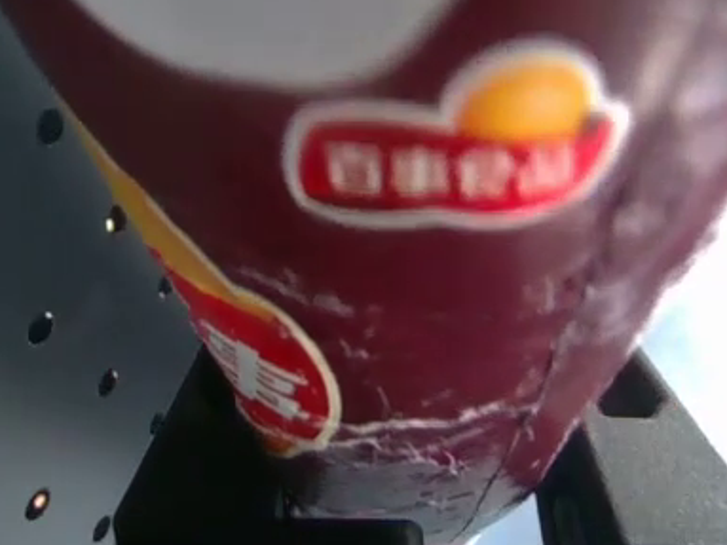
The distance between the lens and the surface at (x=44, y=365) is 0.108 meters.
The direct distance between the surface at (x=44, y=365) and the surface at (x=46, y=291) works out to 0.013 meters.
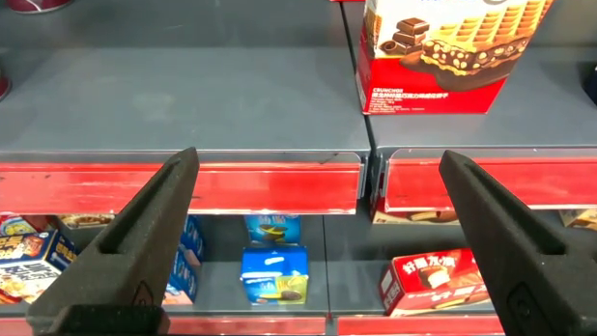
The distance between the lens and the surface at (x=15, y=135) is 0.233 meters.
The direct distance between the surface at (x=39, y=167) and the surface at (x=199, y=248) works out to 0.389 meters.
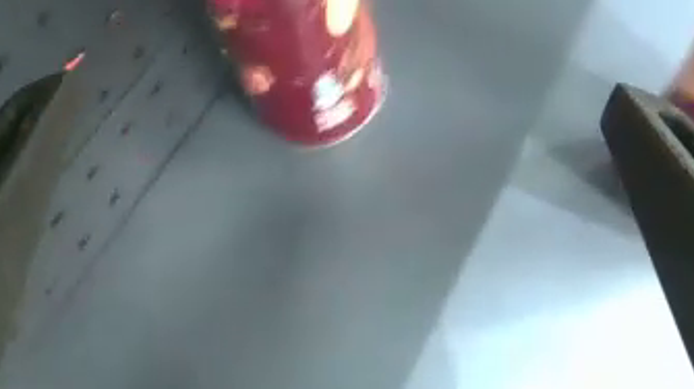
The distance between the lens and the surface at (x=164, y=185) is 0.325 meters.
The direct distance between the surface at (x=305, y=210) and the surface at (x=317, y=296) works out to 0.042 meters.
